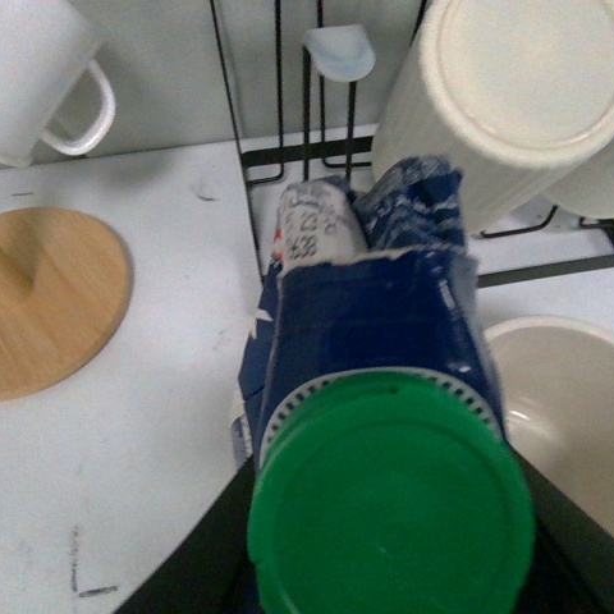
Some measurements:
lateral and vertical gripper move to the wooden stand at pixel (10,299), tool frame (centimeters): 17.9 to the left; 6.1 down
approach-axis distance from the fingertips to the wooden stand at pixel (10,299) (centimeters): 16.5
